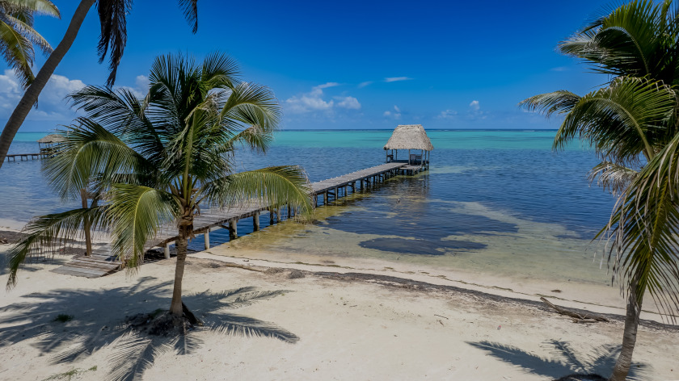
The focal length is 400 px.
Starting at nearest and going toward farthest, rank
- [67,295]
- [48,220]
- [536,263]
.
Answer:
[48,220]
[67,295]
[536,263]

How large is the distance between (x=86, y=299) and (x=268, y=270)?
359 centimetres

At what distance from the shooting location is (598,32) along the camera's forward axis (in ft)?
14.3

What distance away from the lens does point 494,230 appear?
15016 millimetres

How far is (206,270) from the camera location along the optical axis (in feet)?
30.7

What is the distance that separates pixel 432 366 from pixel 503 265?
6.43m

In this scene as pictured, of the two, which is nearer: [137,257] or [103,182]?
[137,257]

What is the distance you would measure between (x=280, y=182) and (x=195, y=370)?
102 inches

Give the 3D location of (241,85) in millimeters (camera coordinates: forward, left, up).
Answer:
(5855, 1421, 1526)

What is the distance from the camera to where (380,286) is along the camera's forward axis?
27.6ft

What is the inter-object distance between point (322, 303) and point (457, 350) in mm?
2540

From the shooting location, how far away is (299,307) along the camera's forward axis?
23.2ft

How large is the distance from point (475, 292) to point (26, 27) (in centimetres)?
1237

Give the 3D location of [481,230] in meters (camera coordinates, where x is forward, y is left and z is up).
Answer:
(15.04, -5.27, -1.49)

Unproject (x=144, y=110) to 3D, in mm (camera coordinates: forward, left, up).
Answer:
(5508, 2656, 1083)

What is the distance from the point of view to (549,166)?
42.2 meters

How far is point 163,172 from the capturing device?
5551 millimetres

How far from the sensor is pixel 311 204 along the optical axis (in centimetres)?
570

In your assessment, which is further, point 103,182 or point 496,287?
point 496,287

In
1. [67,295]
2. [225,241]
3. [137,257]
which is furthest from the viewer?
[225,241]

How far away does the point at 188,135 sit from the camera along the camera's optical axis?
526 centimetres

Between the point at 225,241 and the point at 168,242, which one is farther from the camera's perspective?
the point at 225,241

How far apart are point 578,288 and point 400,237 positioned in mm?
5855
